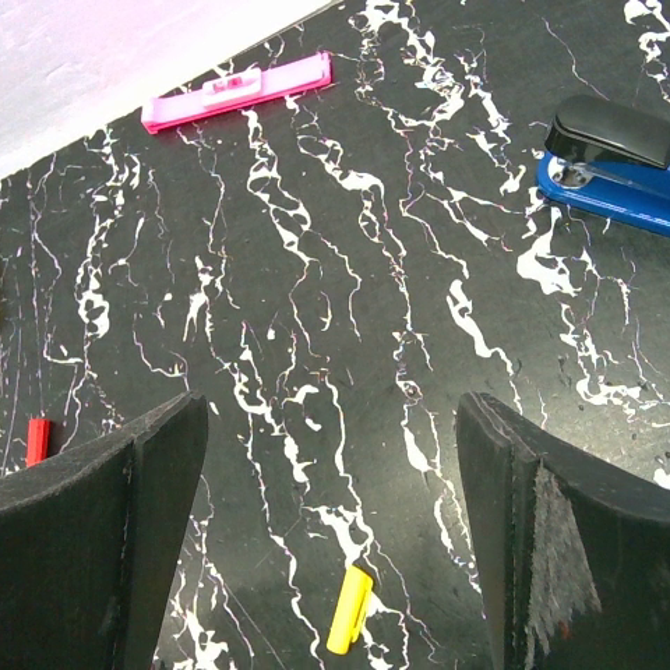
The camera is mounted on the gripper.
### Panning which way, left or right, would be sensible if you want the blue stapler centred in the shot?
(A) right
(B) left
A

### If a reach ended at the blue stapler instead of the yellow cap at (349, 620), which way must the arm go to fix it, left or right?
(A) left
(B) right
A

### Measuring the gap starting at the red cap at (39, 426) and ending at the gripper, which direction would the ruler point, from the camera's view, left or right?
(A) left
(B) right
B

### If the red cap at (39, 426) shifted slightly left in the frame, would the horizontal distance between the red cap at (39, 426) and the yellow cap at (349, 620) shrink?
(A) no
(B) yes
A

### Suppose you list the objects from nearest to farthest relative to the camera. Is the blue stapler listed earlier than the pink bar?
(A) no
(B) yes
B

